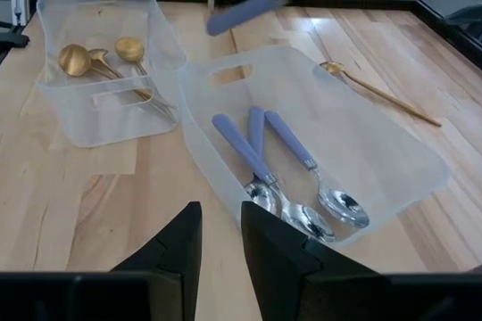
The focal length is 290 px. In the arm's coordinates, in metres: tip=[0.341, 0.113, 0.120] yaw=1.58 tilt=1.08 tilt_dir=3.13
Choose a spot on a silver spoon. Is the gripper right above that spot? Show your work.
Silver spoon: pixel (300, 215)
Going straight down, the gripper lands at: (204, 311)
Offset right in the image ≈ 0.085 m
Offset up in the image ≈ 0.075 m
Image right, in the arm's axes = (cos(yaw), sin(yaw)) = (cos(1.58), sin(1.58)) = (-0.009, 1.000)
Image up, in the arm's axes = (-sin(yaw), cos(yaw)) = (-1.000, -0.009)
Move = offset right · image right + offset up · image up = 0.085 · (-0.009, 1.000) + 0.075 · (-1.000, -0.009) = (-0.076, 0.084) m
New position = tip + move = (0.341, 0.113) + (-0.076, 0.084) = (0.265, 0.197) m
Length of the move = √((-0.076)² + 0.084²) = 0.113 m
Lined up (within 0.02 m)? 0.113 ≥ 0.02, so no
